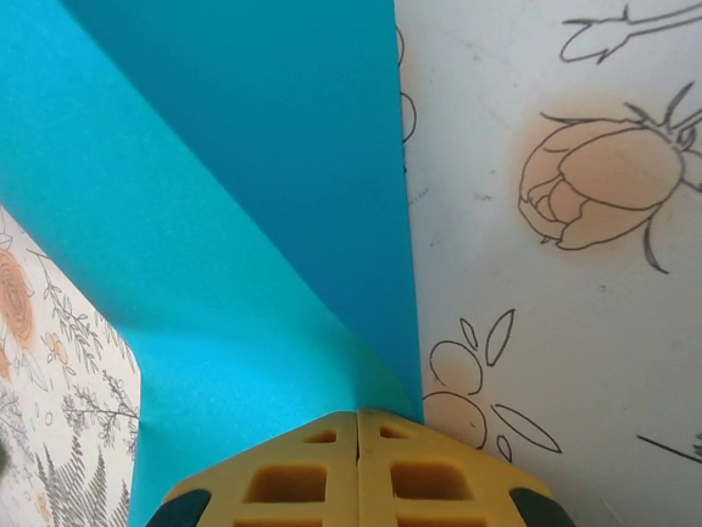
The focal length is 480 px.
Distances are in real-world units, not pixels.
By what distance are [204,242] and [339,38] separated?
0.151 ft

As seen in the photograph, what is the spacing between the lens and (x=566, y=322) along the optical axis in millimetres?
66

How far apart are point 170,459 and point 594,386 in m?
0.127

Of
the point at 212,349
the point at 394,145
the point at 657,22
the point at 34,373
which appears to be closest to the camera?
the point at 657,22

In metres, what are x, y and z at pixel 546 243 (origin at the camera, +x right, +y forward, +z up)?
(0.027, 0.065, 0.003)

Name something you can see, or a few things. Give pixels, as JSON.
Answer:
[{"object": "paper", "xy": [211, 212]}]

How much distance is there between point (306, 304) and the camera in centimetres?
8.6

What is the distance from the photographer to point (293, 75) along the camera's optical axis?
75mm

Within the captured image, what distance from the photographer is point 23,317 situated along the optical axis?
0.211m

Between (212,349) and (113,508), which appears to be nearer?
(212,349)

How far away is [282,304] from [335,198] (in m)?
0.025

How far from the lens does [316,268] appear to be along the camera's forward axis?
81 mm

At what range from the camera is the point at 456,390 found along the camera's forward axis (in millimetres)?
79

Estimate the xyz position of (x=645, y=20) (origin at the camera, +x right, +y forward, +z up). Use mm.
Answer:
(33, 53, 28)

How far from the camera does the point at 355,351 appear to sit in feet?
0.278

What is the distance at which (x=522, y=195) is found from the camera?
66 millimetres

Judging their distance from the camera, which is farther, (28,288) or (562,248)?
(28,288)
